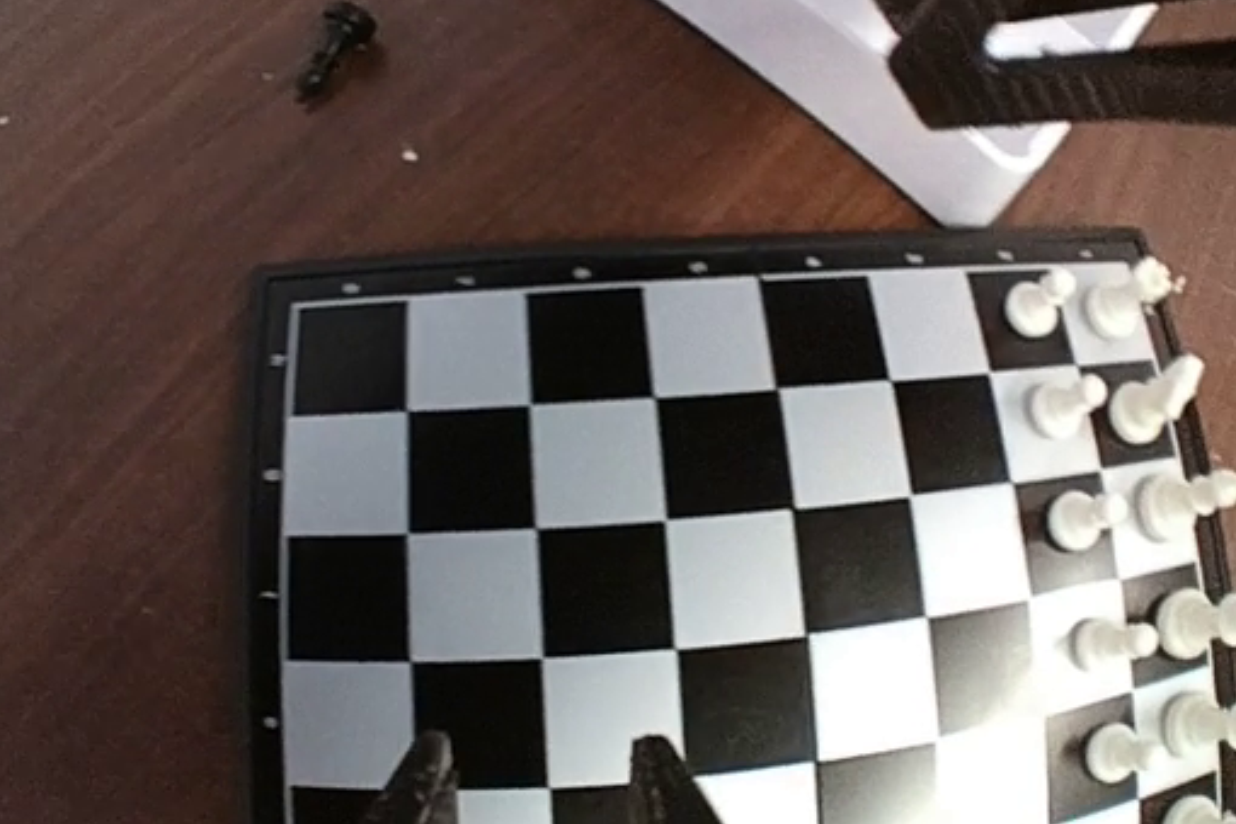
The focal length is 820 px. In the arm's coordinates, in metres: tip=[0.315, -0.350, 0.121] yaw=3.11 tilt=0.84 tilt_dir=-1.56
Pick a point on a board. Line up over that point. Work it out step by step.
Board: at (711, 495)
Going straight down, the gripper lands at: (561, 731)
Gap right in the image: about 0.037 m
Gap up in the image: about 0.057 m
Image right, in the arm's axes = (cos(yaw), sin(yaw)) = (cos(3.11), sin(3.11)) = (-1.000, 0.032)
Image up, in the arm's axes = (-sin(yaw), cos(yaw)) = (-0.032, -1.000)
Move = gap right * image right + gap up * image up = 0.037 * (-1.000, 0.032) + 0.057 * (-0.032, -1.000) = (-0.039, -0.056) m
Goal = tip + move = (0.315, -0.350) + (-0.039, -0.056) = (0.276, -0.406) m
Distance to move = sqrt((-0.039)^2 + (-0.056)^2) = 0.068 m
Already lined up (within 0.02 m)? 0.068 >= 0.02, so no
